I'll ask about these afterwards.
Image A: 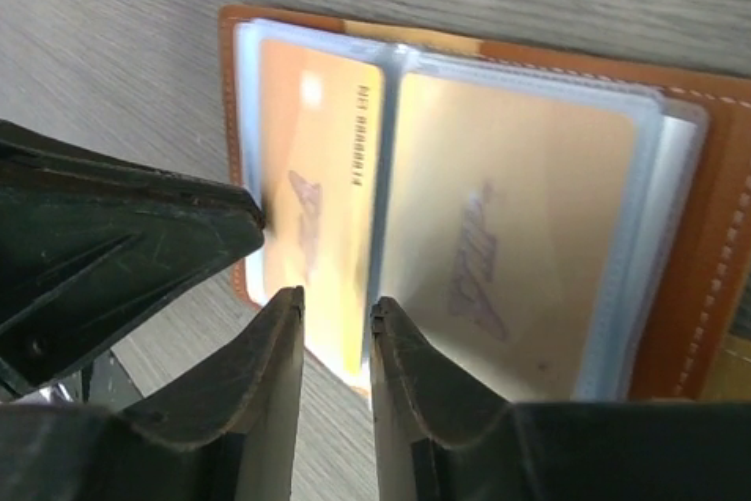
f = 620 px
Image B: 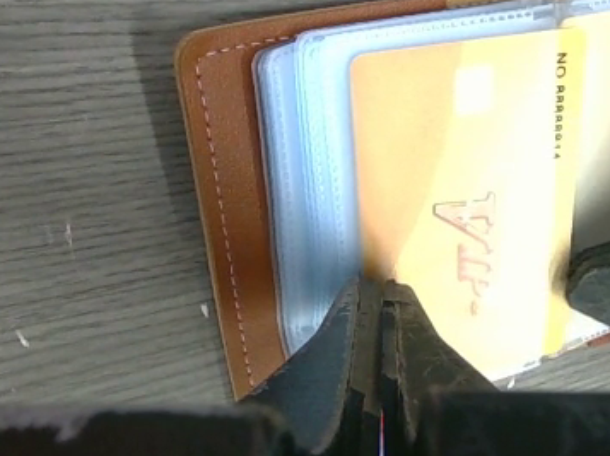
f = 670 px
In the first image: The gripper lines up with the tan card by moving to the right.
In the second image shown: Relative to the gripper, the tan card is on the right.
